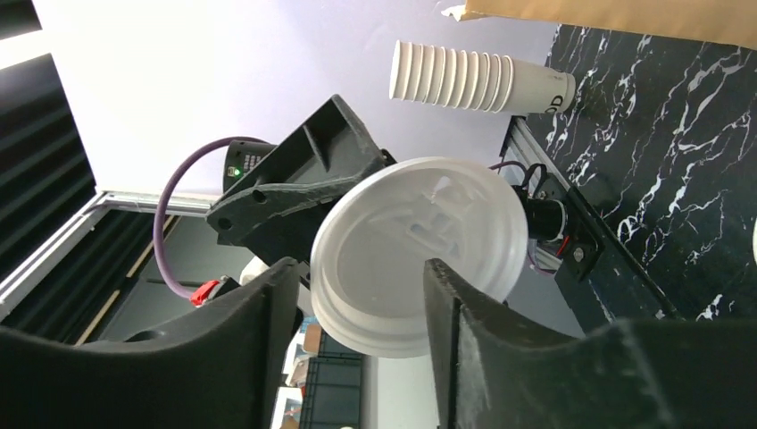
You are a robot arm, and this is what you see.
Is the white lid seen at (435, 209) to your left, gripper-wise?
no
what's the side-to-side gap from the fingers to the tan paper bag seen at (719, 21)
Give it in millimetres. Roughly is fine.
From here, 219 mm right.
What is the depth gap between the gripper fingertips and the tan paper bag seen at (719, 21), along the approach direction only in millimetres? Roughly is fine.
Still 159 mm.
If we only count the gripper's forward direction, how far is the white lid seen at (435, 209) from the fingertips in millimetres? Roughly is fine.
The white lid seen at (435, 209): 26 mm.
